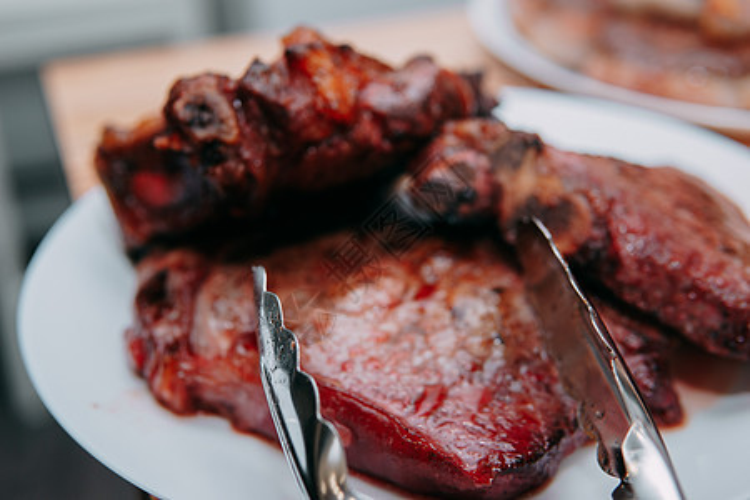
Where along the depth axis is the grilled steak seen at <274, 135>, counting from the camera? Tell me briefly.
The estimated depth of the grilled steak seen at <274, 135> from the camera is 0.436 metres.

